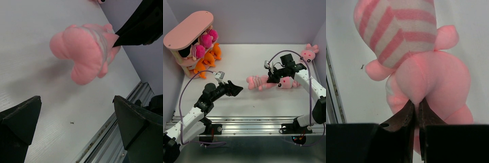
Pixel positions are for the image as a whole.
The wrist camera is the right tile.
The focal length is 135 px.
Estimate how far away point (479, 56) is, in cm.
28.8
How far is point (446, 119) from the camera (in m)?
0.15
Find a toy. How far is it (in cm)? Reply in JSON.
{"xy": [415, 51], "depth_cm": 12.7}
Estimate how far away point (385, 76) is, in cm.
15.9
